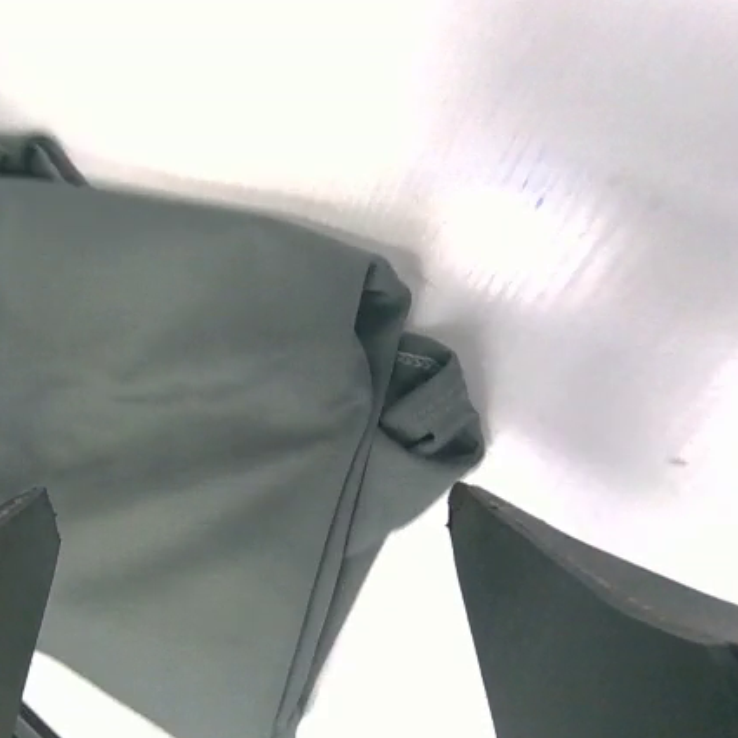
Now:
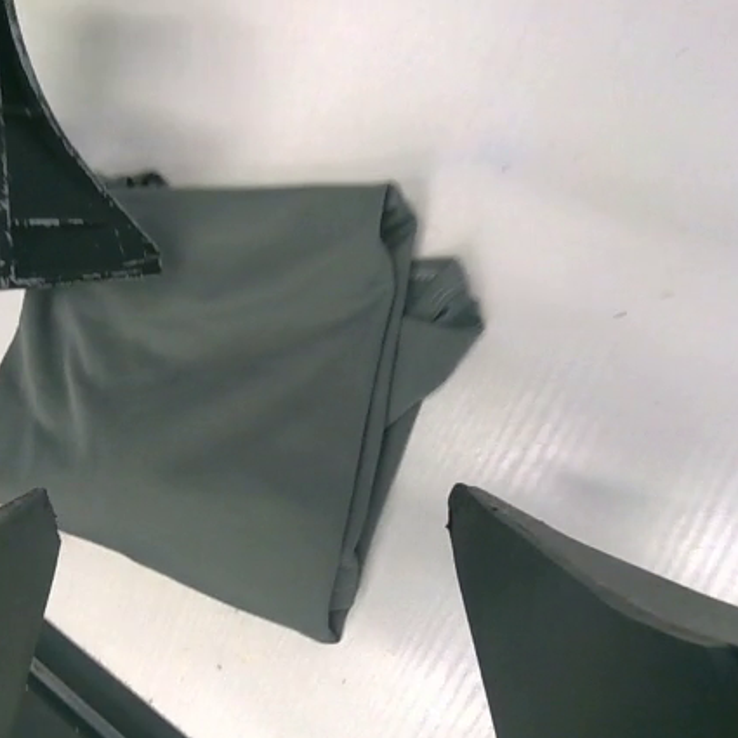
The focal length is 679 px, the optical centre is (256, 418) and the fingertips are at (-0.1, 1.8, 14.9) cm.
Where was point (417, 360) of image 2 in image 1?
[389, 488]
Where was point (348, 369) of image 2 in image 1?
[301, 505]
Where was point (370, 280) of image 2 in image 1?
[340, 393]
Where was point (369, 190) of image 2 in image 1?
[346, 258]
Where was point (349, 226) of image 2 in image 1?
[316, 310]
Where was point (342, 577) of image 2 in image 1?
[281, 725]
